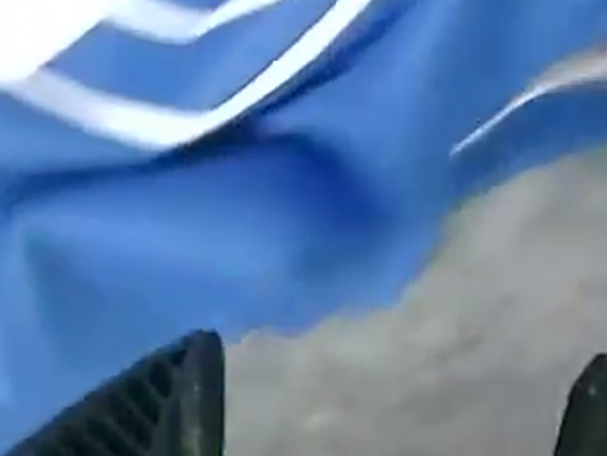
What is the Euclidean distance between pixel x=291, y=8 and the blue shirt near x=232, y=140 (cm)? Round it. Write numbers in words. three centimetres
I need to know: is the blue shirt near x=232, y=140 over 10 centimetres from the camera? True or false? true
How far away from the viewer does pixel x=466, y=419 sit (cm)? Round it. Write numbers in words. twenty-two centimetres
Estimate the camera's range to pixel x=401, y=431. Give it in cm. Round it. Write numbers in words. twenty-two centimetres
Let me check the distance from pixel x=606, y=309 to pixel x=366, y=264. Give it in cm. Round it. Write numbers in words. five centimetres
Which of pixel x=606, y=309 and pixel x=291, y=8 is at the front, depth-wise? pixel x=291, y=8
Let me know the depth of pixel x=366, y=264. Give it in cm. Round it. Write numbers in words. twenty centimetres
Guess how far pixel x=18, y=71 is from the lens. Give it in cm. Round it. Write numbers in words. eighteen centimetres
